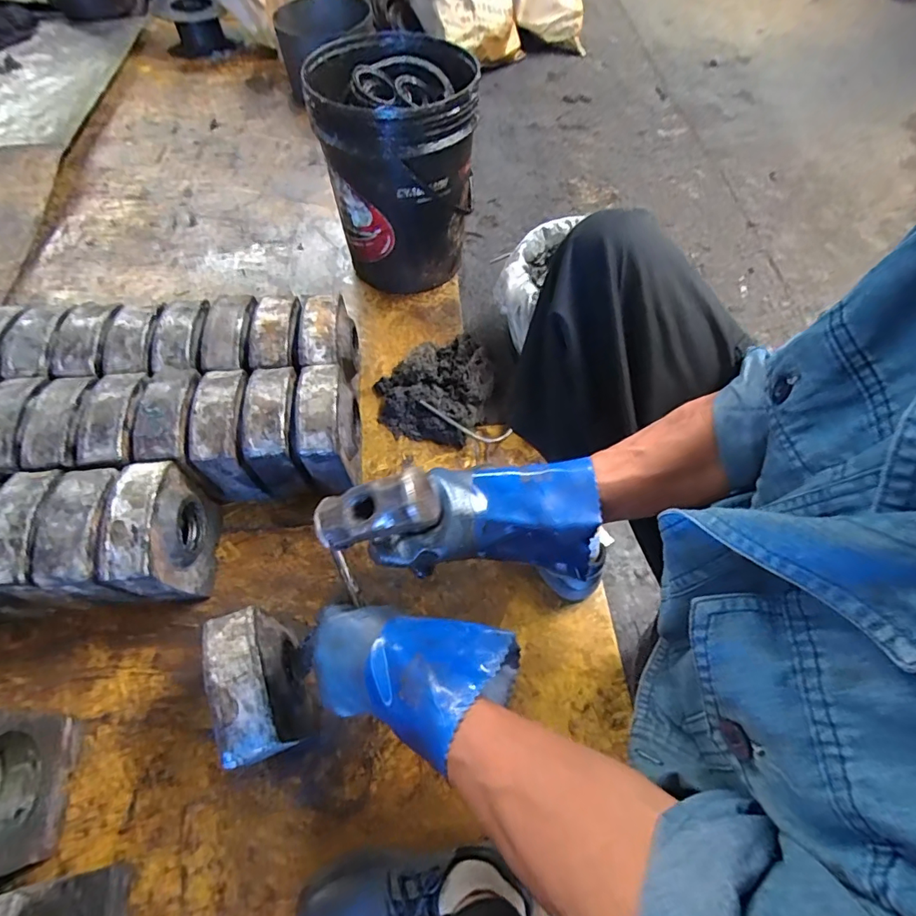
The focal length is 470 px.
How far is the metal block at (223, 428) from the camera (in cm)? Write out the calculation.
Opposite edges: (214, 371), (237, 502)
Real span: about 22.3 cm
Span in pixels = sqrt((237 - 214)^2 + (502 - 371)^2) = 133 px
Depth = focal length * real span / span in pixels = 470 * 22.3 / 133 = 78.8 cm
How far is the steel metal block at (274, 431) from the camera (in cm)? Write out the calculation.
Opposite edges: (264, 369), (277, 498)
Real span: about 21.9 cm
Span in pixels = sqrt((277 - 264)^2 + (498 - 369)^2) = 130 px
Depth = focal length * real span / span in pixels = 470 * 21.9 / 130 = 79.2 cm
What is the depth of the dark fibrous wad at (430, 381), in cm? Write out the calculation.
Opposite edges: (373, 387), (493, 387)
Real span: about 23.6 cm
Span in pixels = 493 - 373 = 120 px
Depth = focal length * real span / span in pixels = 470 * 23.6 / 120 = 92.4 cm
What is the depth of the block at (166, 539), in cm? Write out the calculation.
Opposite edges: (158, 462), (158, 600)
Real span: about 20.7 cm
Span in pixels = 600 - 462 = 138 px
Depth = focal length * real span / span in pixels = 470 * 20.7 / 138 = 70.5 cm
